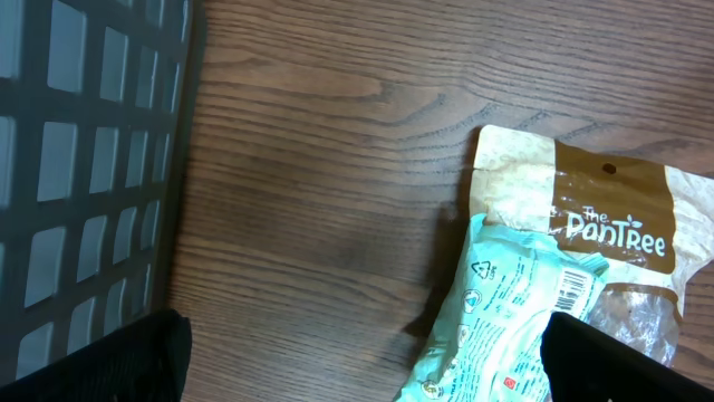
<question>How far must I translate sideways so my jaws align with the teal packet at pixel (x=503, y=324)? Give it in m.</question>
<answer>Around 0.076 meters right.</answer>
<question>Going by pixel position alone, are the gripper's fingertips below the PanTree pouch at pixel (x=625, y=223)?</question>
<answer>Yes.</answer>
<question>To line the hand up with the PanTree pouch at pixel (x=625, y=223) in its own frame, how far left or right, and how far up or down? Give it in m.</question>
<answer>The alignment correction needed for the PanTree pouch at pixel (x=625, y=223) in the gripper's frame is 0.144 meters right and 0.023 meters down.</answer>
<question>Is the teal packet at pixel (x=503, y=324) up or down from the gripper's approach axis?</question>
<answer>To aim directly at the teal packet at pixel (x=503, y=324), the end effector must shift, in its own frame, down.</answer>
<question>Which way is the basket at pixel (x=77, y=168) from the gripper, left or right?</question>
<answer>Confirmed: left.</answer>
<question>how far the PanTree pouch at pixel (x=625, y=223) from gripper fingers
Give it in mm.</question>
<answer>The fingertips are 176 millimeters from the PanTree pouch at pixel (x=625, y=223).</answer>
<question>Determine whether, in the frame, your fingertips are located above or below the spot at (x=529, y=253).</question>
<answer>In the frame, the fingertips are below the spot at (x=529, y=253).</answer>
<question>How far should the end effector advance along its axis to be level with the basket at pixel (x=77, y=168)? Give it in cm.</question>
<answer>5.0 centimeters along the approach axis.</answer>
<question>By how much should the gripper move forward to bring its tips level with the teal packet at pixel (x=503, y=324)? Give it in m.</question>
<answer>0.069 meters in the pointing direction.</answer>
